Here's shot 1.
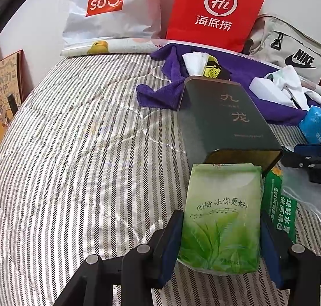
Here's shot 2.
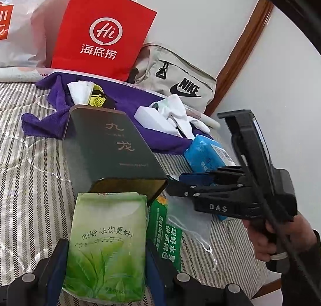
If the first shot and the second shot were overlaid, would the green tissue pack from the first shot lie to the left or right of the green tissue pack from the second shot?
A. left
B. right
B.
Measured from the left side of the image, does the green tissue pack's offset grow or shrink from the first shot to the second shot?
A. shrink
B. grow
A.
